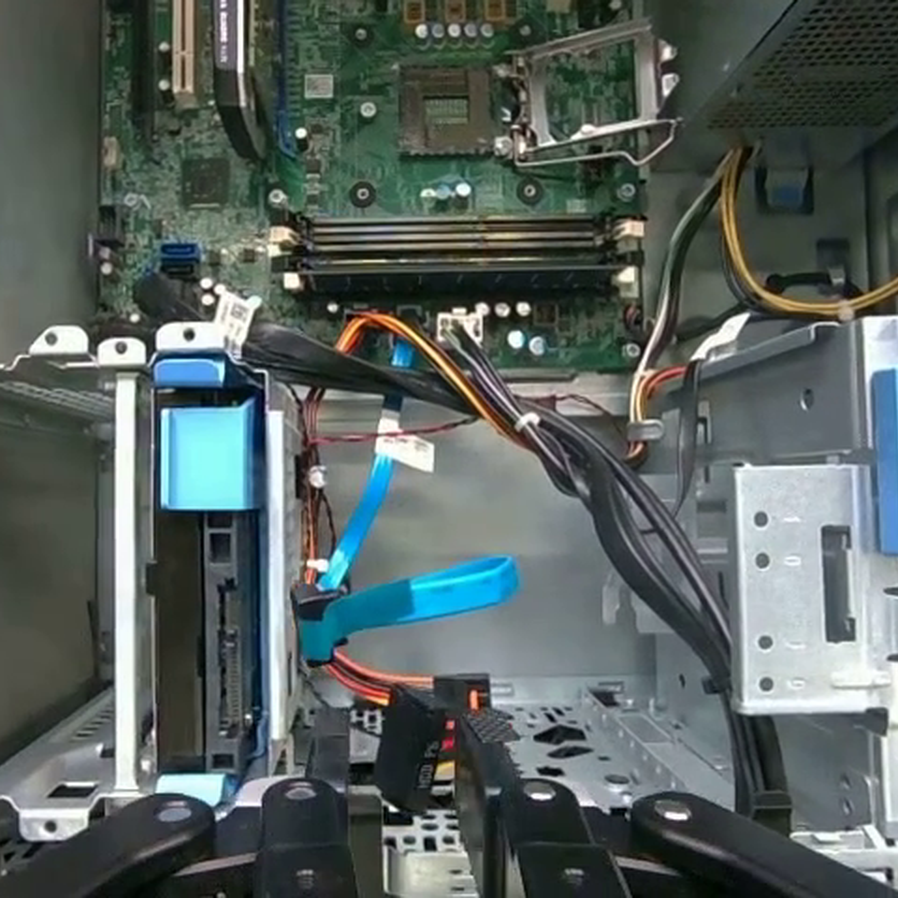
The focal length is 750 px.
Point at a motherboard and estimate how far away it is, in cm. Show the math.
Location: (307, 154)
Opposite edges: (101, 185), (640, 185)
Size in the image = 640 - 101 = 539 px
True size: about 24.3 cm
Depth = focal length * true size / size in the image = 750 * 24.3 / 539 = 33.8 cm
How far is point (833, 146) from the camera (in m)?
0.319
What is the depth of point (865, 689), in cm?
17.8
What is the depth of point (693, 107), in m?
0.293
